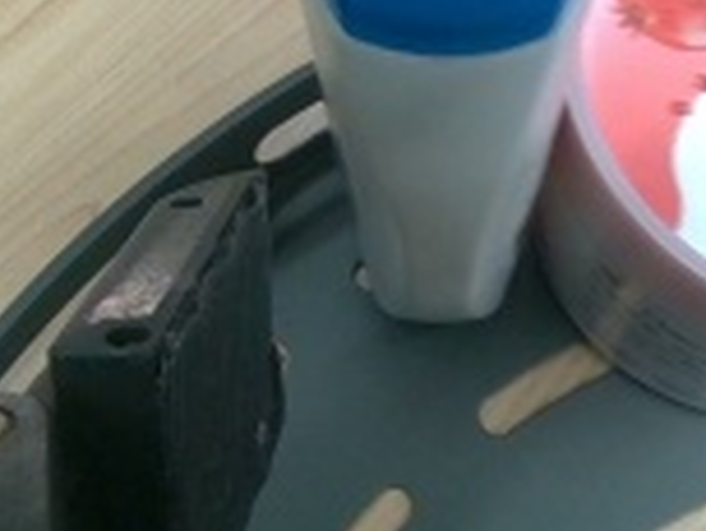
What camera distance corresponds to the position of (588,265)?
0.575 ft

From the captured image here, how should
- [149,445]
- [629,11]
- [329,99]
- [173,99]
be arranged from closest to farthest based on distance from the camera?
1. [149,445]
2. [329,99]
3. [629,11]
4. [173,99]

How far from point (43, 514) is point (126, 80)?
0.188 meters

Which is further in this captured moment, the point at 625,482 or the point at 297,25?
the point at 297,25

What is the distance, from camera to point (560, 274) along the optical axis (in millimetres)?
198

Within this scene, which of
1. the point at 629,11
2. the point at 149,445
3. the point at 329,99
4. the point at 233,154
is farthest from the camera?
the point at 233,154

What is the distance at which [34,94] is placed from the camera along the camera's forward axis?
0.788ft

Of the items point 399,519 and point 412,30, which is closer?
point 412,30

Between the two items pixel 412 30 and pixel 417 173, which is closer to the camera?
pixel 412 30

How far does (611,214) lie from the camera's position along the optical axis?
0.149 meters

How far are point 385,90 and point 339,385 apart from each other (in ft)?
0.406

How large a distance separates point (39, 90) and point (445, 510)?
5.32 inches

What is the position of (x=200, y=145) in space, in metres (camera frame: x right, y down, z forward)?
(-0.028, -0.023, 0.189)

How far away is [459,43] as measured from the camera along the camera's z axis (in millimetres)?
87

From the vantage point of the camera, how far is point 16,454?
0.070m

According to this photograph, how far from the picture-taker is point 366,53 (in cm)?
9.0

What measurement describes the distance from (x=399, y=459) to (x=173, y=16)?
119mm

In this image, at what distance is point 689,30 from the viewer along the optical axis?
15.1 cm

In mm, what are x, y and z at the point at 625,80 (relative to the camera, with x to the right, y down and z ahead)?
(42, -28, 150)

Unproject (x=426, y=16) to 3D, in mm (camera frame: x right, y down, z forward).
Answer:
(6, -21, 84)

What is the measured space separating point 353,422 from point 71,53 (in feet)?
0.369

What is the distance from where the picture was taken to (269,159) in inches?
8.43

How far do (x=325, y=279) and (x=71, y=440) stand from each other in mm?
144
